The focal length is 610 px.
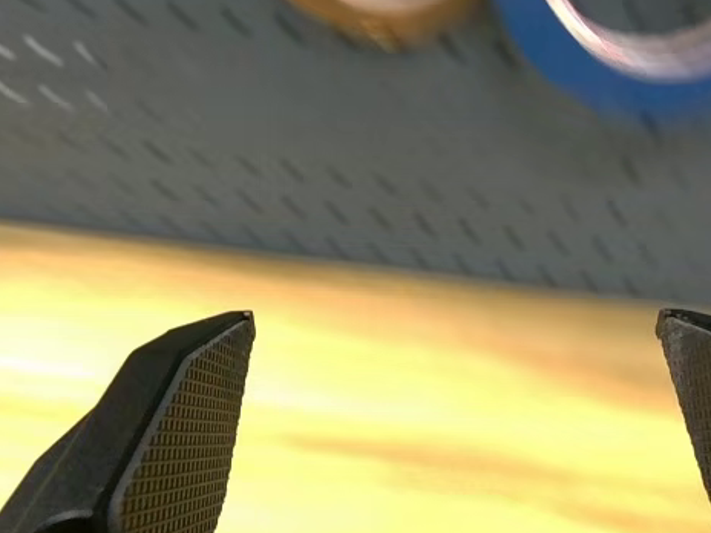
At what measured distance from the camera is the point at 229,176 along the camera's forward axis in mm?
297

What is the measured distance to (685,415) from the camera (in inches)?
3.80

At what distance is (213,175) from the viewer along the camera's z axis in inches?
11.80

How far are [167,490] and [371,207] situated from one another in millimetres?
228

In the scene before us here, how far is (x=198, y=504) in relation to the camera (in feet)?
0.256

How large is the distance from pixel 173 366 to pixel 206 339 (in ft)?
0.033

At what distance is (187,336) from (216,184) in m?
0.227

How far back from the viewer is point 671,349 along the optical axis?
100mm

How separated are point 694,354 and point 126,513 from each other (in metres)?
0.082

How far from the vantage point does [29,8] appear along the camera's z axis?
262 mm

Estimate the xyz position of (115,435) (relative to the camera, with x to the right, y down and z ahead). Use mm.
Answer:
(-26, 18, 66)

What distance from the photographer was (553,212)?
0.264 m

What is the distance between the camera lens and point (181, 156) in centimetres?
29.6

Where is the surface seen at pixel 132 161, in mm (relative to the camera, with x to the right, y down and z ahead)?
(-110, -52, 307)

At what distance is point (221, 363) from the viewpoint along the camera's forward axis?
0.293 ft

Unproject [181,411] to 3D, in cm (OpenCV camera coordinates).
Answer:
(-2.1, 1.7, 7.3)

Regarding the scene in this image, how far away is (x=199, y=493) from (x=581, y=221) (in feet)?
0.743
